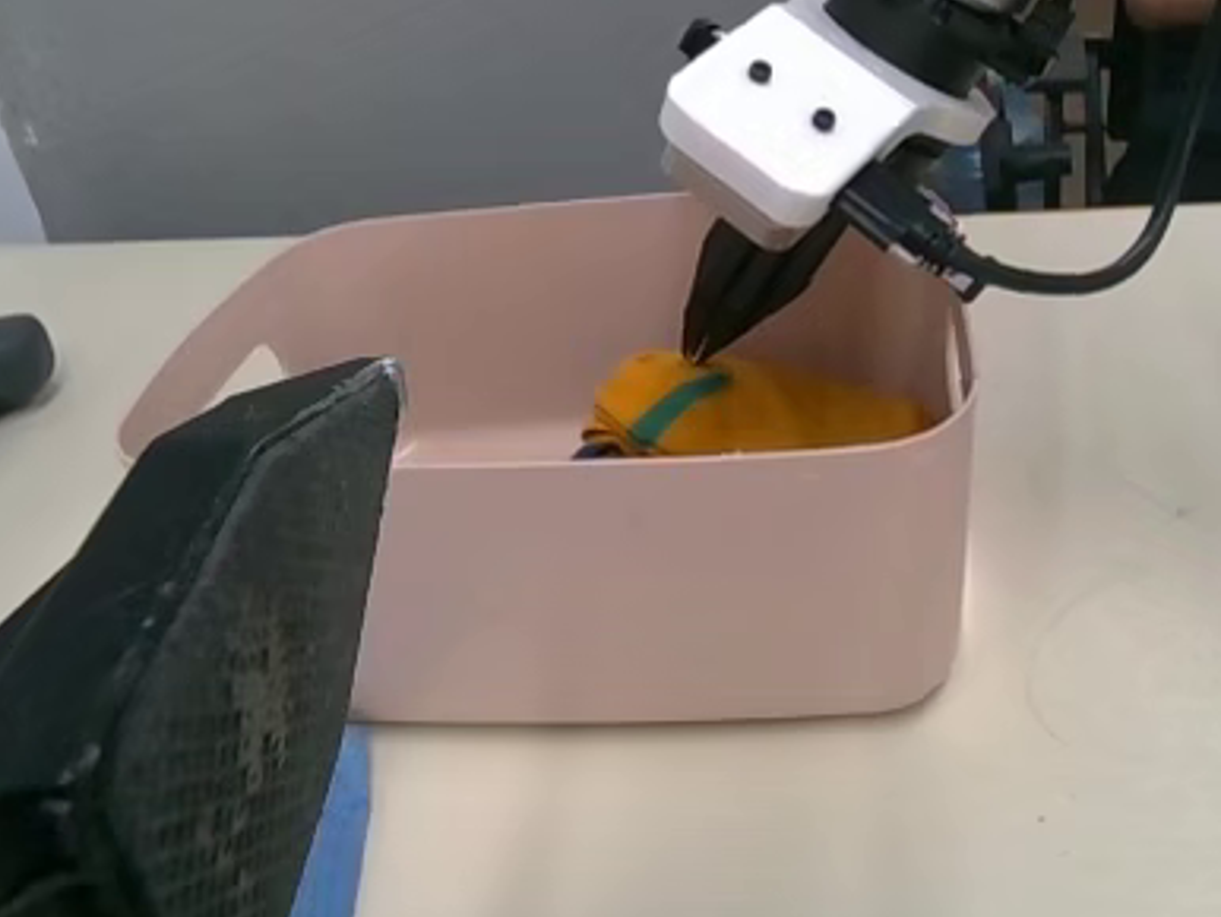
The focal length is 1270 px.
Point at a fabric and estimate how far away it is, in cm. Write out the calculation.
Position in the image: (669, 406)
Endpoints: (596, 403), (912, 403)
Apparent span = 912 − 596 = 316 px
Real span ≈ 10.4 cm
Depth = focal length × real span ÷ apparent span = 1270 × 10.4 ÷ 316 = 41.8 cm
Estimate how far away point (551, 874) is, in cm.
31.1
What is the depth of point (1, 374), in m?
0.54
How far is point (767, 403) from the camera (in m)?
0.40
